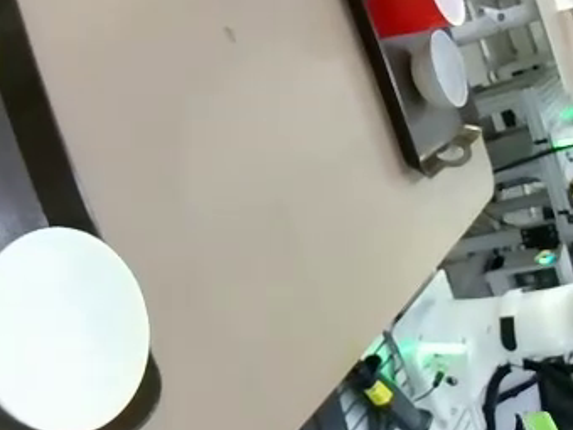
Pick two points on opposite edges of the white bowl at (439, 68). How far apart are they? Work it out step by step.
Real span ≈ 9.7 cm
Edge pixels: (428, 39), (450, 106)
Span in the image = √((450 − 428)² + (106 − 39)²) = 71 px
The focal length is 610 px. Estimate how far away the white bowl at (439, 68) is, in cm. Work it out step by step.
Distance = focal length × real span / span in the image = 610 × 9.7 / 71 = 83.3 cm
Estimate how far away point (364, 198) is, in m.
0.692
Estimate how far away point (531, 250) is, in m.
2.624
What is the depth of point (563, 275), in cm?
253.0
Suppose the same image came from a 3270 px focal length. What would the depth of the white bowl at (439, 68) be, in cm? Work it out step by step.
Distance = focal length × real span / span in the image = 3270 × 9.7 / 71 = 446.7 cm
